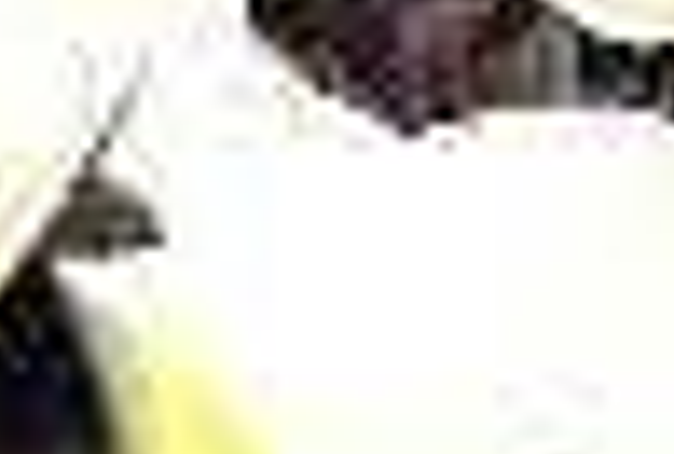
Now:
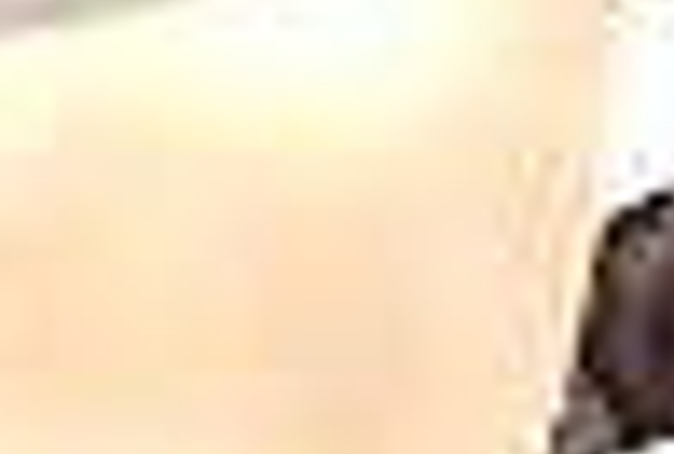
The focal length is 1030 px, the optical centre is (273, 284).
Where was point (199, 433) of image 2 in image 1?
out of view
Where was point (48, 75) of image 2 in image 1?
out of view
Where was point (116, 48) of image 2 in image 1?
out of view
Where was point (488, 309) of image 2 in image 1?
out of view
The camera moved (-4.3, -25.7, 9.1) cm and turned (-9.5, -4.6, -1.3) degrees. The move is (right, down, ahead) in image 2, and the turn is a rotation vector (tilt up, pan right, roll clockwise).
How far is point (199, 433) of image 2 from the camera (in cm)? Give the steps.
In image 1: out of view, so can't triangulate
Estimated depth ≈ 18.2 cm
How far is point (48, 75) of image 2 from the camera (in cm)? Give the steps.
In image 1: out of view, so can't triangulate
Estimated depth ≈ 15.4 cm
